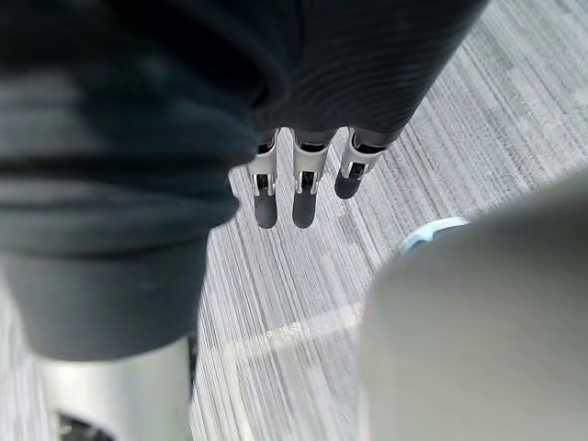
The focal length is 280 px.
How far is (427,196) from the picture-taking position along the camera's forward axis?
1.583 feet

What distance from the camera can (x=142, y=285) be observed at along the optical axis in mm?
46

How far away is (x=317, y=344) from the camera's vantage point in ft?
1.746

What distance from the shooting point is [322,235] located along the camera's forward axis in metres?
0.559

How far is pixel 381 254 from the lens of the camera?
504 mm

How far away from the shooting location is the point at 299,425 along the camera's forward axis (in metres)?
0.525

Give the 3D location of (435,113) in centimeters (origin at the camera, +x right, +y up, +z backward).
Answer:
(26.7, 20.9, -49.5)

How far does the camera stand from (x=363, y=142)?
119 mm

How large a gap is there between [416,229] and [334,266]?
162 mm

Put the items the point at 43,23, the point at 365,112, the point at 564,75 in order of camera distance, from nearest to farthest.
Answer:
the point at 43,23, the point at 365,112, the point at 564,75

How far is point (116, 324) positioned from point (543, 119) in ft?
1.978

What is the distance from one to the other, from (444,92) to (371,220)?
25.9cm

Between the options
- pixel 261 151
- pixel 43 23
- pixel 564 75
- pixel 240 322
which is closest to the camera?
pixel 43 23

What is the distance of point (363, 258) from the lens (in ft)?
1.697

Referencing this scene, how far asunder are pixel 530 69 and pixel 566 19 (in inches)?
3.89

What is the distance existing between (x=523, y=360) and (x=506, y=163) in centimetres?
39.8

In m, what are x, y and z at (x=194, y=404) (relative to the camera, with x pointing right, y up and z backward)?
(-0.209, -0.399, -0.629)

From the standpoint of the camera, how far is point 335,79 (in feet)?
0.200

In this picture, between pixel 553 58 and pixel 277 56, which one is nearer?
pixel 277 56

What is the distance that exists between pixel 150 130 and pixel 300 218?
0.544ft

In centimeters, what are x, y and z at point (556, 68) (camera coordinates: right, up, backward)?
(42.7, 25.5, -42.3)

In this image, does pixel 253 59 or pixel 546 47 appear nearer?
pixel 253 59

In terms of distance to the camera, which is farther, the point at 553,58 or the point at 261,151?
the point at 553,58
